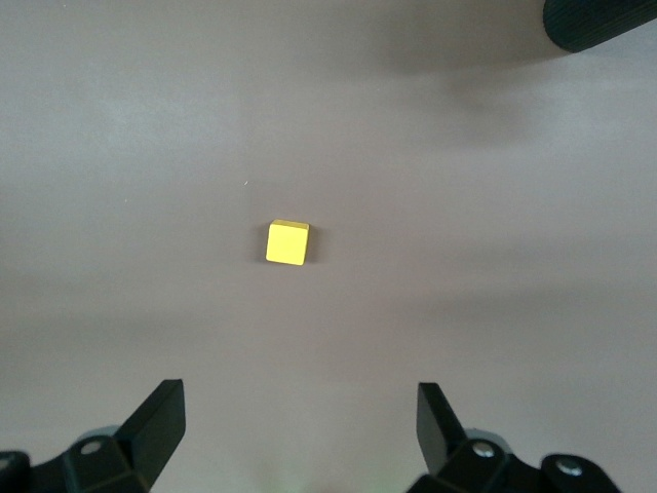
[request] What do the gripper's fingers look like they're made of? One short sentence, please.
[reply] They look like black plastic or metal, with shiny metal screws.
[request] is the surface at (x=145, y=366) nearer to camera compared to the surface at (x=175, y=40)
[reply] Nope.
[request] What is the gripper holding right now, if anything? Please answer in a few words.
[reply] Nothing at all
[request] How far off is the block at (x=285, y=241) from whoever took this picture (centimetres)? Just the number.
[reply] 52.4
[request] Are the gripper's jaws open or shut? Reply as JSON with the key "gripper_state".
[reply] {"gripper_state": "open"}
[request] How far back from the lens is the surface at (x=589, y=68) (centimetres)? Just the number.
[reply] 52.3
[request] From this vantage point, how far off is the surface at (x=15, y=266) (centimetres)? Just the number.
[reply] 57.7
